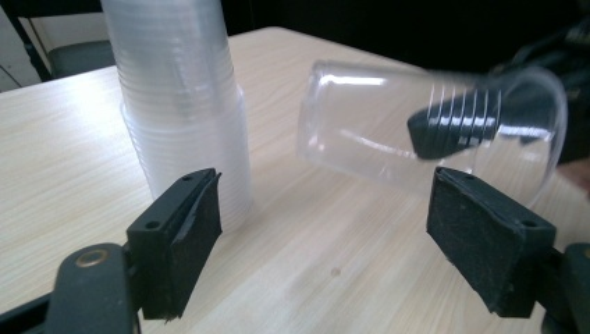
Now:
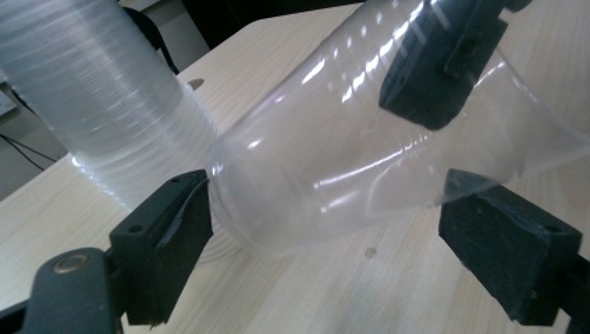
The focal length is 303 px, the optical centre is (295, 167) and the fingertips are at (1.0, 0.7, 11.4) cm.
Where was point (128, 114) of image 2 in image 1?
[190, 101]
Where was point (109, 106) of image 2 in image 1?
[179, 89]
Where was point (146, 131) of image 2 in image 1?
[197, 118]
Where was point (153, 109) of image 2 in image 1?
[211, 104]
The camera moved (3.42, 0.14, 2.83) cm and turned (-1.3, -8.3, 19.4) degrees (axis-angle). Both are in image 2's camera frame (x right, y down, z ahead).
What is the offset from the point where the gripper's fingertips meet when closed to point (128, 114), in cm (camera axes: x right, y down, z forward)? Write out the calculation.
Match in image 1: (190, 101)
Lens distortion: small
Without the rotation = (190, 101) rotated by (1.3, 8.3, -19.4) degrees = (220, 127)
Shift in x = 220 − 128 = 92 px
Pixels from centre = 220 − 295 = -75 px
Depth = (focal length × move right − pixels from centre × move ahead) ÷ shift = (303 × 3.42 − (-75) × 2.83) ÷ 92 = (1036.26 − (-212.25)) ÷ 92 = 1248.51 ÷ 92 = 13.6 cm
Right of the camera = (x − centre x) × depth ÷ focal length = (128 − 295) × 13.6 ÷ 303 = -7.5 cm
Down from the camera = (y − centre y) × depth ÷ focal length = (114 − 167) × 13.6 ÷ 303 = -2.4 cm
Offset = (right, down, depth) − fingertips = (-7.5, -2.4, 13.6) − (1.0, 0.7, 11.4) = (-8.5, -3.1, 2.2) cm
Between the fingers? no
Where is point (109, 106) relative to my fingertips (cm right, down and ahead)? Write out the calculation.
Match in image 1: (179, 89)
Lens distortion: small
Without the rotation = (179, 89) rotated by (1.3, 8.3, -19.4) degrees = (207, 120)
Shift in x = 207 − 109 = 98 px
Pixels from centre = 207 − 295 = -88 px
Depth = (focal length × move right − pixels from centre × move ahead) ÷ shift = (303 × 3.42 − (-88) × 2.83) ÷ 98 = (1036.26 − (-249.04)) ÷ 98 = 1285.3 ÷ 98 = 13.1 cm
Right of the camera = (x − centre x) × depth ÷ focal length = (109 − 295) × 13.1 ÷ 303 = -8.0 cm
Down from the camera = (y − centre y) × depth ÷ focal length = (106 − 167) × 13.1 ÷ 303 = -2.6 cm
Offset = (right, down, depth) − fingertips = (-8.0, -2.6, 13.1) − (1.0, 0.7, 11.4) = (-9.0, -3.3, 1.7) cm
Between the fingers? no
